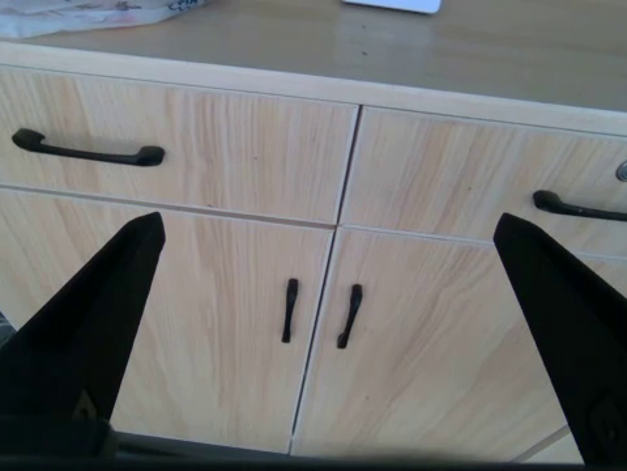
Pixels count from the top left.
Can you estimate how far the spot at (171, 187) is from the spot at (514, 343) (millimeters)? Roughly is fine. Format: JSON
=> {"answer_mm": 446}
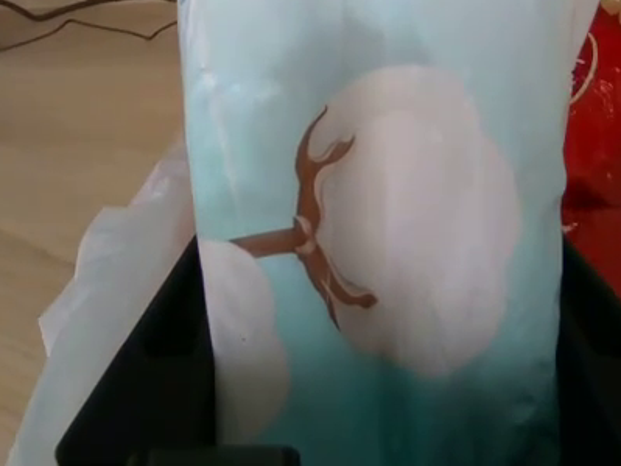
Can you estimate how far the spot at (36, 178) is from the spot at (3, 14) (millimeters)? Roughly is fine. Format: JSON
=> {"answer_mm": 421}
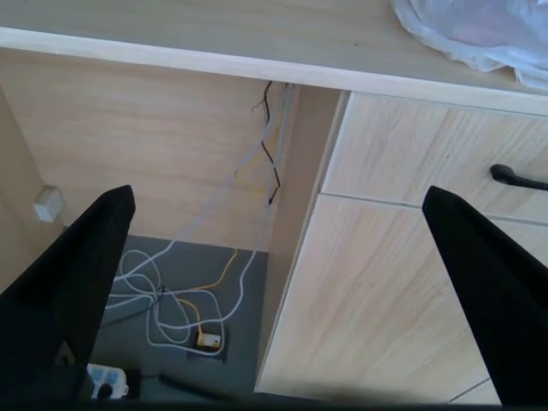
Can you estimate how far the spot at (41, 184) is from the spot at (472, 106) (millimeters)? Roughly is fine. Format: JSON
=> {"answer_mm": 1132}
